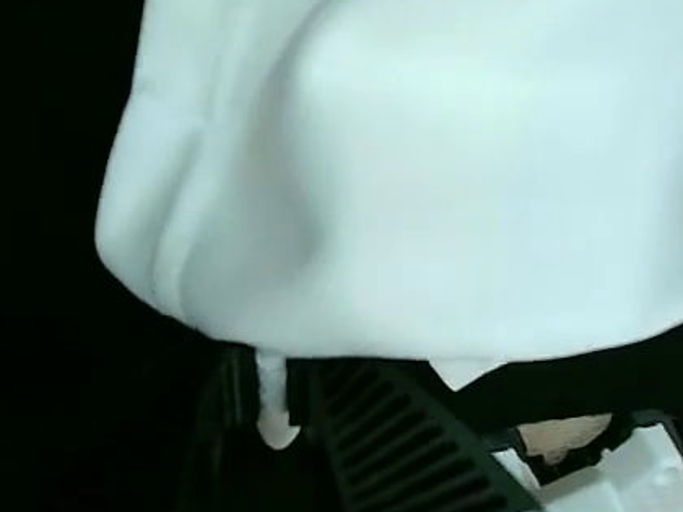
Q1. what depth is the spot at pixel x=87, y=119 at
Tell me briefly.
A1. 0.151 m.

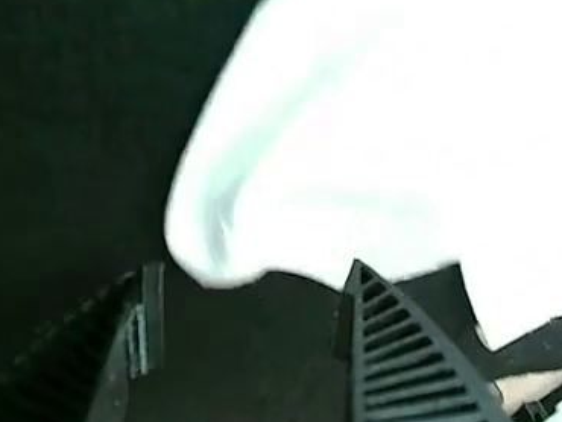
Q2. what depth is the spot at pixel x=211, y=114 at
Tell me briefly.
A2. 0.130 m.

